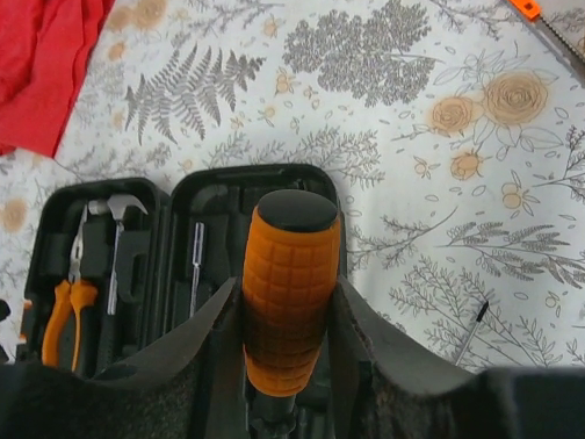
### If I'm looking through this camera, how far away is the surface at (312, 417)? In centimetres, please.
29.2 cm

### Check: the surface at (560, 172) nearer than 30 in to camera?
yes

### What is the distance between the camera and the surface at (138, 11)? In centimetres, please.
48.0 cm

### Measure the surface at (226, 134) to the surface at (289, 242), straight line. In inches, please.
11.8 in

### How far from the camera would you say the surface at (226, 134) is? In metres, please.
0.398 m

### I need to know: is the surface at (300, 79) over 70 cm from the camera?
no

